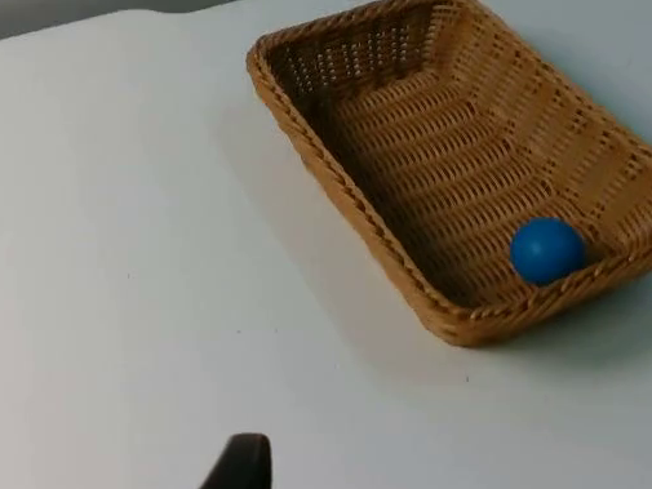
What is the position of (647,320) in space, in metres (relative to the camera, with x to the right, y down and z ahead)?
(0.198, 0.047, 0.496)

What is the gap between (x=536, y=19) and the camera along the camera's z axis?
71.2 cm

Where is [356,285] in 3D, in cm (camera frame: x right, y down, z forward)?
(2.0, 2.7, 51.2)

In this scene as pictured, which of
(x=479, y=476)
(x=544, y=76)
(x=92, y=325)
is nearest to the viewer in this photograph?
(x=479, y=476)

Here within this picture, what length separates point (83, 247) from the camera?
21.02 inches

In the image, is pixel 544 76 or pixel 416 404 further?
pixel 544 76

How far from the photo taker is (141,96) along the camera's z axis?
0.64m

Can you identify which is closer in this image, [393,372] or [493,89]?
[393,372]

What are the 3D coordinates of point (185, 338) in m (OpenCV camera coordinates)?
(-0.087, 0.058, 0.484)

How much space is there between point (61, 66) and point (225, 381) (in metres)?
0.35

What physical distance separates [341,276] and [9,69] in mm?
358

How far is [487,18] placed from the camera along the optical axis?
59.9 centimetres

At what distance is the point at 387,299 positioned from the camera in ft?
1.66

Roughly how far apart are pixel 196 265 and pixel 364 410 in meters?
0.15

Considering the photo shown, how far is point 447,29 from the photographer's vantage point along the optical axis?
0.63 m

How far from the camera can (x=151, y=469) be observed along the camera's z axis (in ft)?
1.40

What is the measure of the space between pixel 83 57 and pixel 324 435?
414mm

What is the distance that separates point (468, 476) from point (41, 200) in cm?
34.8

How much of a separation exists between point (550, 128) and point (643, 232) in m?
0.10

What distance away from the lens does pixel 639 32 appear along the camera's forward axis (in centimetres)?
69.7

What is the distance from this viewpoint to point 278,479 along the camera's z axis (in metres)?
0.42

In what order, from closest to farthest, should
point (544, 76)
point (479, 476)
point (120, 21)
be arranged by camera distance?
point (479, 476)
point (544, 76)
point (120, 21)

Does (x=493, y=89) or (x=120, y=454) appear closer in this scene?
(x=120, y=454)
